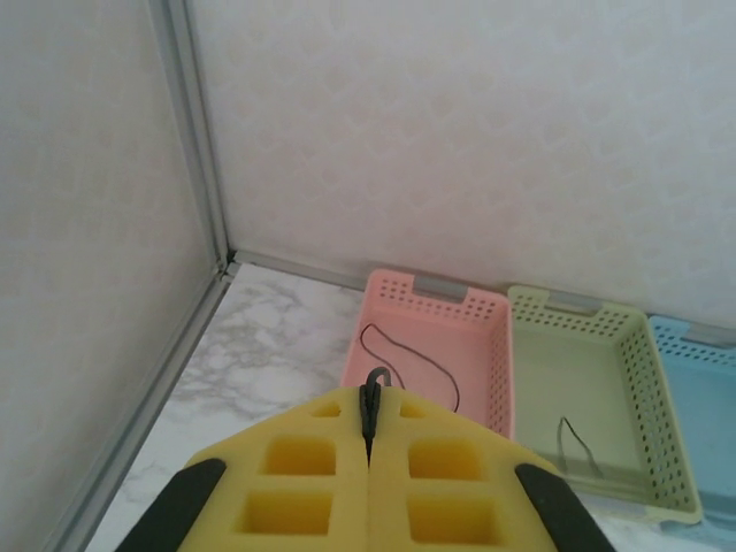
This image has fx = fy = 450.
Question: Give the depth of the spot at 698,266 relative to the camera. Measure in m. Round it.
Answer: 0.59 m

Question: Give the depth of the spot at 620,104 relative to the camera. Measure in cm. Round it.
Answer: 46 cm

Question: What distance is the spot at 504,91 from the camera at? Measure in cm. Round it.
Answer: 48 cm

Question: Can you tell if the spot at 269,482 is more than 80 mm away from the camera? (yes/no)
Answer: no

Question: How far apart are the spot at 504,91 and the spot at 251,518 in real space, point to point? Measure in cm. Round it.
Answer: 50 cm

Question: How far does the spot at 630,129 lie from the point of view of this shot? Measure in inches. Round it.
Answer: 19 in

